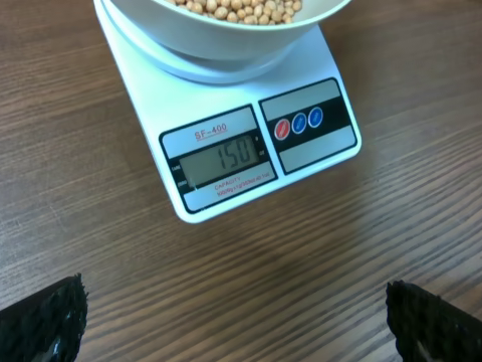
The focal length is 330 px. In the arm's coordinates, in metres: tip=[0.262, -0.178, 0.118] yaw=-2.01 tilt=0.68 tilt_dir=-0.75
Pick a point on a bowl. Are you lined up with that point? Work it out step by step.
Bowl: at (207, 38)
Where the gripper would land, going straight down: (197, 265)
Error right in the image ~ -0.008 m, ignoring height (the point only appears right of the landing spot because of the viewpoint)
Error up in the image ~ 0.110 m
Image right, in the arm's axes = (cos(yaw), sin(yaw)) = (cos(-2.01), sin(-2.01)) = (-0.425, -0.905)
Image up, in the arm's axes = (-sin(yaw), cos(yaw)) = (0.905, -0.425)
Move = error right * image right + error up * image up = -0.008 * (-0.425, -0.905) + 0.110 * (0.905, -0.425) = (0.103, -0.040) m
Target = tip + move = (0.262, -0.178) + (0.103, -0.040) = (0.365, -0.218) m
Distance to move = sqrt(0.103**2 + (-0.040)**2) = 0.110 m
Lined up (within 0.02 m)? 0.110 >= 0.02, so no
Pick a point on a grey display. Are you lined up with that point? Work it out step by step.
Grey display: at (229, 156)
Where the gripper would land, going straight down: (197, 265)
Error right in the image ~ 0.017 m
Error up in the image ~ 0.072 m
Image right, in the arm's axes = (cos(yaw), sin(yaw)) = (cos(-2.01), sin(-2.01)) = (-0.425, -0.905)
Image up, in the arm's axes = (-sin(yaw), cos(yaw)) = (0.905, -0.425)
Move = error right * image right + error up * image up = 0.017 * (-0.425, -0.905) + 0.072 * (0.905, -0.425) = (0.058, -0.046) m
Target = tip + move = (0.262, -0.178) + (0.058, -0.046) = (0.320, -0.224) m
Distance to move = sqrt(0.058**2 + (-0.046)**2) = 0.074 m
Lined up (within 0.02 m)? 0.074 >= 0.02, so no
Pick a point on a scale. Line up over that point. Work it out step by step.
Scale: at (249, 125)
Where the gripper would land, going straight down: (197, 265)
Error right in the image ~ 0.030 m
Error up in the image ~ 0.095 m
Image right, in the arm's axes = (cos(yaw), sin(yaw)) = (cos(-2.01), sin(-2.01)) = (-0.425, -0.905)
Image up, in the arm's axes = (-sin(yaw), cos(yaw)) = (0.905, -0.425)
Move = error right * image right + error up * image up = 0.030 * (-0.425, -0.905) + 0.095 * (0.905, -0.425) = (0.073, -0.068) m
Target = tip + move = (0.262, -0.178) + (0.073, -0.068) = (0.335, -0.246) m
Distance to move = sqrt(0.073**2 + (-0.068)**2) = 0.100 m
Lined up to begin with (within 0.02 m)? 0.100 >= 0.02, so no
